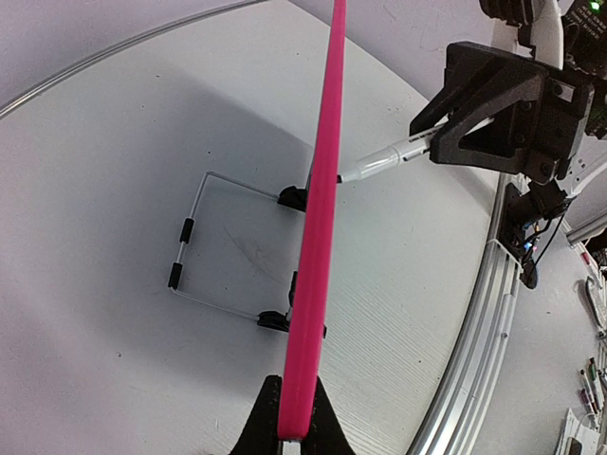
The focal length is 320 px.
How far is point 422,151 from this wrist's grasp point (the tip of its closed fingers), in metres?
0.111

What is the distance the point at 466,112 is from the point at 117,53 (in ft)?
1.782

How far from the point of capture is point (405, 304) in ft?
1.334

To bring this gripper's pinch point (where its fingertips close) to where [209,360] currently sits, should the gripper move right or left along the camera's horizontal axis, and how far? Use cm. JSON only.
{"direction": "left", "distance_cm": 8.7}

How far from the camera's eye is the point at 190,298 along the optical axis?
320 mm

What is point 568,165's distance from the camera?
5.70 inches

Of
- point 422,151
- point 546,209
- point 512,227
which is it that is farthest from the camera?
point 512,227

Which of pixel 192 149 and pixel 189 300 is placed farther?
pixel 192 149

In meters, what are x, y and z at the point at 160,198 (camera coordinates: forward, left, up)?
(0.357, 0.158, 0.027)

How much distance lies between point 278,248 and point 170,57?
0.376m

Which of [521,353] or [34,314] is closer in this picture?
[34,314]

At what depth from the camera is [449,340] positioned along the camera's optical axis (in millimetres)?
405

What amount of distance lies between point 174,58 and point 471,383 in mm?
688

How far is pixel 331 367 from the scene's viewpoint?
335mm

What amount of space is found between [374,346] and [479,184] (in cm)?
44.7

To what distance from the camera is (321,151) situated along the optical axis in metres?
0.082

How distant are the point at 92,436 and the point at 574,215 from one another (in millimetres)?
1079

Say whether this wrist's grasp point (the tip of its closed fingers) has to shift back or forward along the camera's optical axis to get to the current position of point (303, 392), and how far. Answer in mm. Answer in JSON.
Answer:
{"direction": "back", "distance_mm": 37}

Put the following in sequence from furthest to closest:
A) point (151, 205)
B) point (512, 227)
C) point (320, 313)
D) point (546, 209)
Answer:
point (512, 227) → point (546, 209) → point (151, 205) → point (320, 313)

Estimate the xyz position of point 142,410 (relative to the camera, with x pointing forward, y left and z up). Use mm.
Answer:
(250, 147, -182)

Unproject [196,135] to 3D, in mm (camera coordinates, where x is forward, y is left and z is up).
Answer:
(416, 134, 118)

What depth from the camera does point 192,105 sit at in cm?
43.7

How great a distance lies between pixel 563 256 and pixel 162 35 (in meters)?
1.045

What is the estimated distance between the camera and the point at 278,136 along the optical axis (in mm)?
464

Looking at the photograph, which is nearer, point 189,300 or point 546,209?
point 189,300

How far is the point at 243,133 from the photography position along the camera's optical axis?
44.4 cm

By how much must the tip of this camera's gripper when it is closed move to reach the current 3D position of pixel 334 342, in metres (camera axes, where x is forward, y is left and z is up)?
(0.257, -0.044, -0.087)
